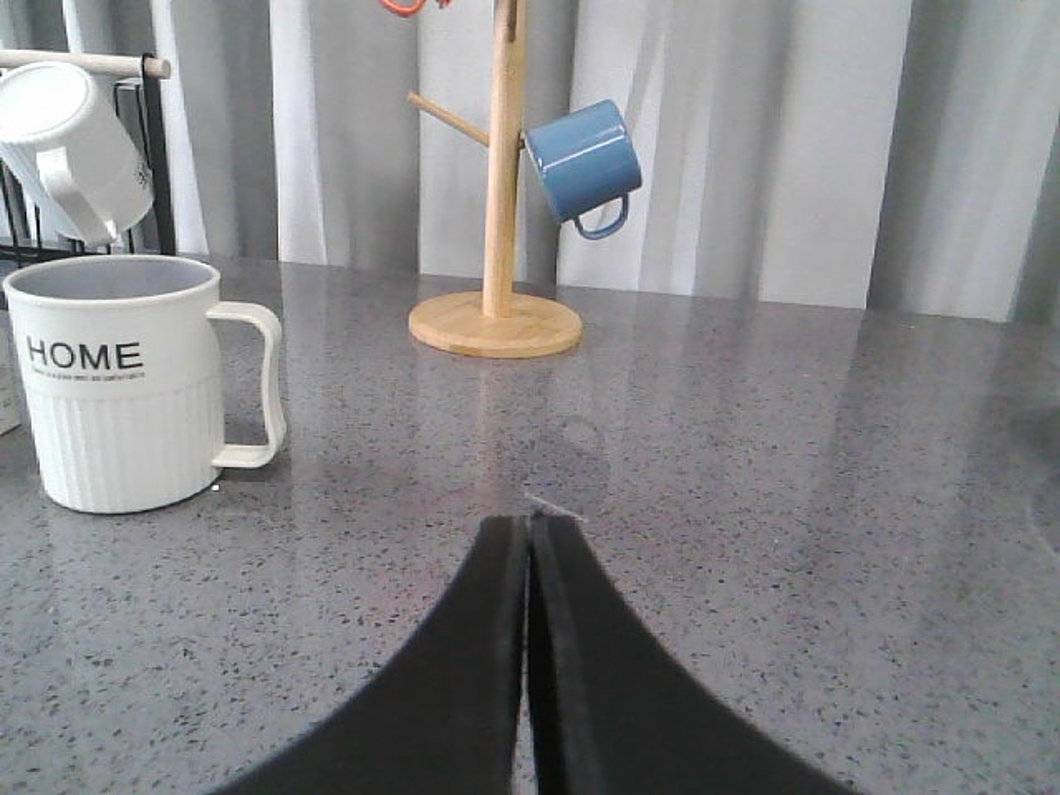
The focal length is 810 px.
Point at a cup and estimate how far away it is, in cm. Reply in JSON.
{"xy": [116, 340], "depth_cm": 32.4}
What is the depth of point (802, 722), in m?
0.27
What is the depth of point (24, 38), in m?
0.73
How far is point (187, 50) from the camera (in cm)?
72.0
